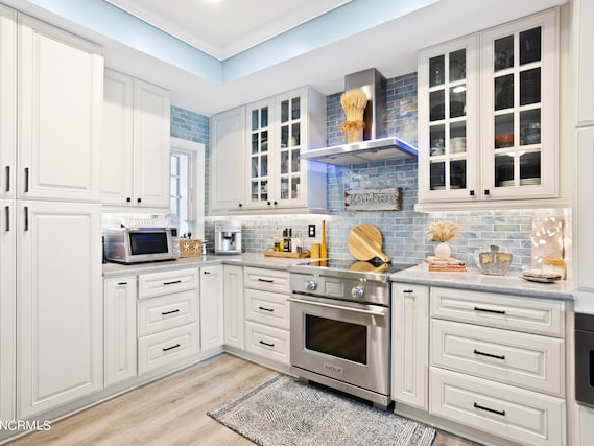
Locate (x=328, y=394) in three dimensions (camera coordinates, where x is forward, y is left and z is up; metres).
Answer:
(2.53, -0.23, -1.29)

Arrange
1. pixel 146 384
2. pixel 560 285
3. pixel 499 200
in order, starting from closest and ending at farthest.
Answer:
pixel 560 285
pixel 499 200
pixel 146 384

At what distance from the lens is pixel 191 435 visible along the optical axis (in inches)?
80.8

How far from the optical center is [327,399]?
246 cm

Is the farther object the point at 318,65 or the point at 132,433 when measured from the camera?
the point at 318,65

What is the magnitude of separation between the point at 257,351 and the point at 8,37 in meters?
2.84

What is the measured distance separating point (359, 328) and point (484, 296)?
838 millimetres

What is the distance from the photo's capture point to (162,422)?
7.15 feet

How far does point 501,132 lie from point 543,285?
3.30ft

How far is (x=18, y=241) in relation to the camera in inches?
78.7

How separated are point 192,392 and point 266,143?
236cm

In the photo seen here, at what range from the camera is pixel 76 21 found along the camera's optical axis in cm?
214

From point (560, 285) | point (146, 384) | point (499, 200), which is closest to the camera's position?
point (560, 285)

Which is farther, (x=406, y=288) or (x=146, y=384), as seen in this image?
(x=146, y=384)

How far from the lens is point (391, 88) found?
9.85ft

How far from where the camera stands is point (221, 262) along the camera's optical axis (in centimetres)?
327

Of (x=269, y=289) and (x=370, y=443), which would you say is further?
(x=269, y=289)

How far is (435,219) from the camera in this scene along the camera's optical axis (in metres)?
2.75

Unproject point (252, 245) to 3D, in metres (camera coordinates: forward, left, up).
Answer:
(3.97, 0.54, -0.27)

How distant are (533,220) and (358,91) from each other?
5.32ft

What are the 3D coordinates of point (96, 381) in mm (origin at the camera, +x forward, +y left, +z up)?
(2348, 1419, -1122)

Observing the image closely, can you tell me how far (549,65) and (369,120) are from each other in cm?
119

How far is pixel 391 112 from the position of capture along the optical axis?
3.01 m
